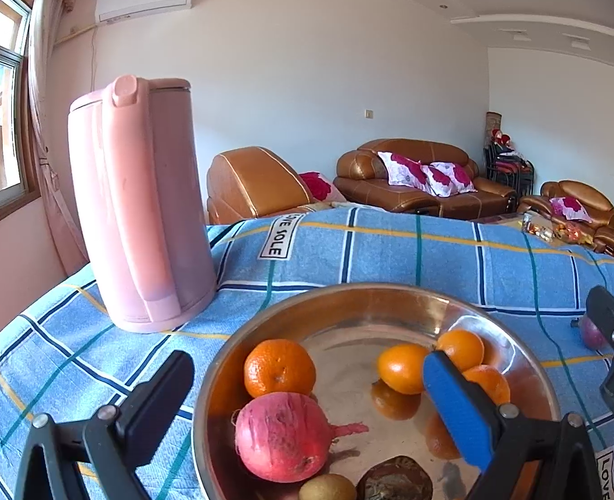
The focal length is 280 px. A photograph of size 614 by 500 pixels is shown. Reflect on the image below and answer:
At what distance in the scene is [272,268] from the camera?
11.52 inches

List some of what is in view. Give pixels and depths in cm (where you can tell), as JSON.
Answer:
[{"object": "steel bowl", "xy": [536, 372]}, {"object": "pink dragon-fruit-like fruit", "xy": [281, 437], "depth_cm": 10.2}, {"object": "pink kettle", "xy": [139, 204], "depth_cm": 14.1}, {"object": "kiwi", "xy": [327, 495], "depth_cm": 9.1}]

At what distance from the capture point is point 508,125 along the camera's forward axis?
122.81 inches

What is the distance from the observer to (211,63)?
179.5 cm

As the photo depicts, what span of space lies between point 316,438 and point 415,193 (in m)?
2.15

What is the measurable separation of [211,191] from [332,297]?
1790mm

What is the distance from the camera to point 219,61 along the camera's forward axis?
1815 millimetres

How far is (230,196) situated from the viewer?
4.362 ft

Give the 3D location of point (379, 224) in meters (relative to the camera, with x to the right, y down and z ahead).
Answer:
(0.084, -0.030, 0.310)

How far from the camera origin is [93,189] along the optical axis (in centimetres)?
16.9

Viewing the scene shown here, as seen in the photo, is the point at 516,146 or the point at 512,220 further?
the point at 516,146

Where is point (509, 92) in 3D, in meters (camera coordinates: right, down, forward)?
(3.119, -2.553, 2.907)

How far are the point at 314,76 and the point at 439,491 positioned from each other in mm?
2741

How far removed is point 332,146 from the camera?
254.0 cm

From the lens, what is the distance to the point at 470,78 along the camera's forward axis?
2.96 metres

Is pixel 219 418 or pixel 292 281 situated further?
pixel 292 281

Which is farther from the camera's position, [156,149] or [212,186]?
[212,186]

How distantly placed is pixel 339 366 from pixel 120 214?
188 mm
